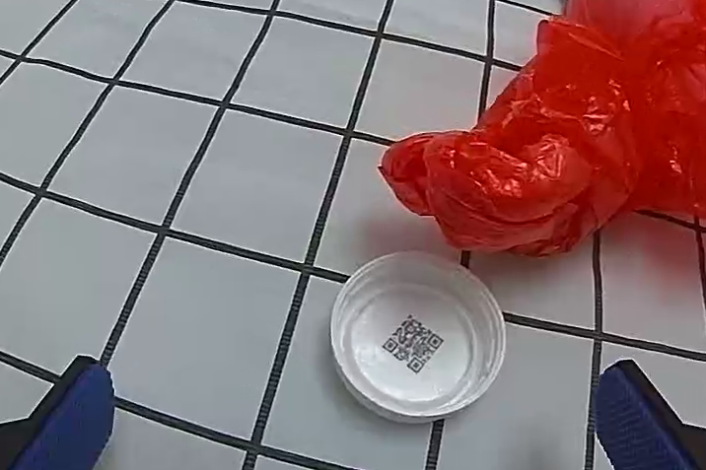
(1) In the photo, compared with the white round lid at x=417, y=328, is the red plastic bag at x=680, y=98 down or up?
Solution: Up
(2) is the white round lid too wide for a gripper opening of 0.1 m?
Solution: No
(3) In the picture, would the white round lid be moved right or left to get to the red plastic bag at x=680, y=98?
Solution: Right
